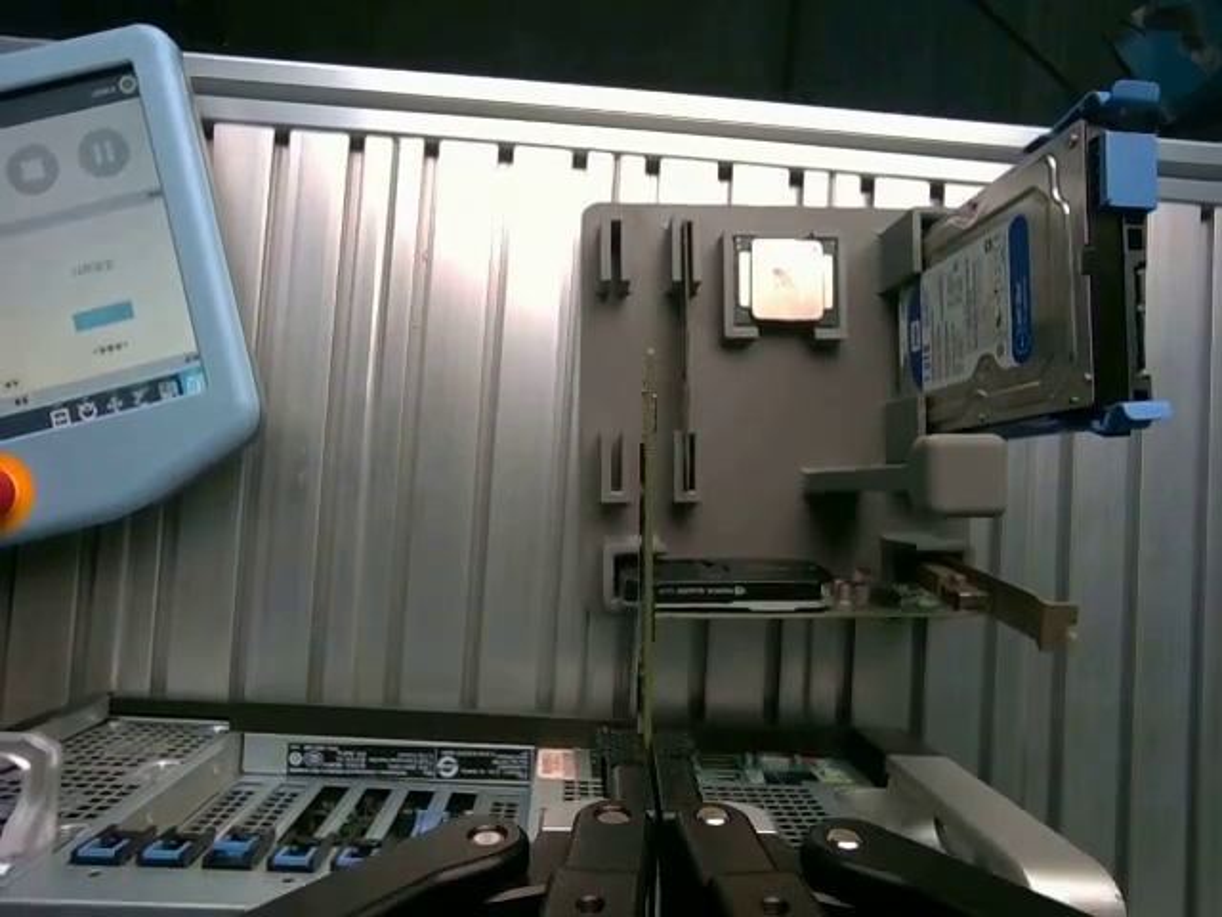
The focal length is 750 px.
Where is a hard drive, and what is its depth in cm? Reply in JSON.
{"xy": [1024, 310], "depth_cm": 28.9}
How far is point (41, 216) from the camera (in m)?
0.36
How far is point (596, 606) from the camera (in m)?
0.39
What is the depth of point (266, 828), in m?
0.30
